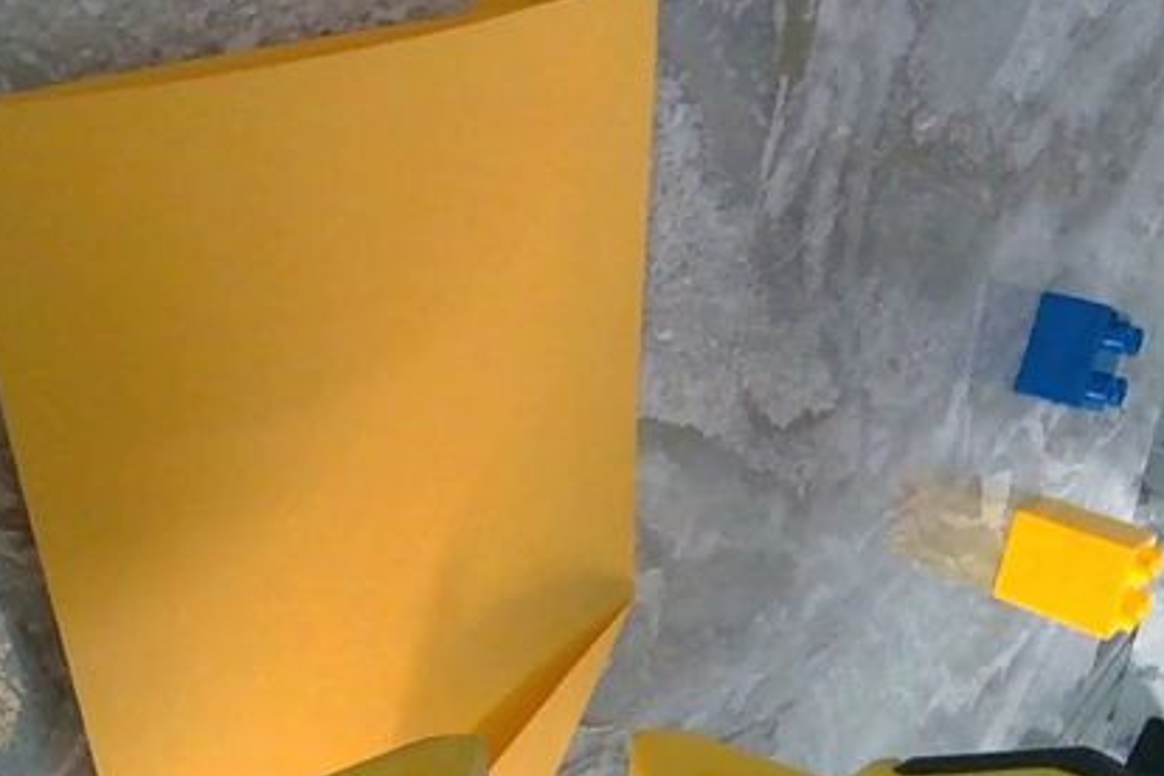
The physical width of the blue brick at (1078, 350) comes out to 2.9 centimeters.
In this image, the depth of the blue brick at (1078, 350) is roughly 32.0 centimeters.
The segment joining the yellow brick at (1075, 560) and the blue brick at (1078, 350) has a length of 8.0 centimeters.
